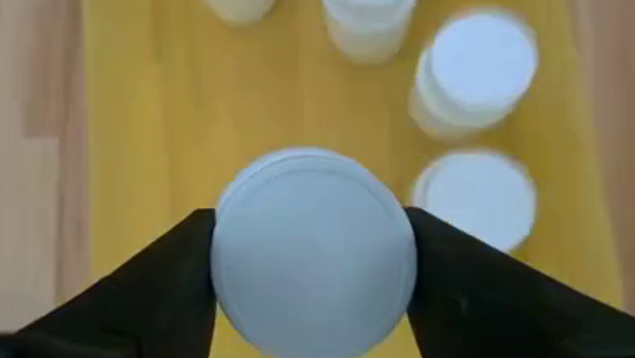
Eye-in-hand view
the point at (x=281, y=281) depth (from camera):
9 centimeters
less depth (the point at (x=279, y=108) vs the point at (x=367, y=249)):
The point at (x=367, y=249)
shallower of the point at (x=543, y=24) and the point at (x=126, y=350):
The point at (x=126, y=350)
the point at (x=66, y=34) z-depth:
29 centimeters
Euclidean the point at (x=367, y=249)–the point at (x=543, y=24):
21 centimeters
the point at (x=22, y=291) depth estimate:
28 centimeters
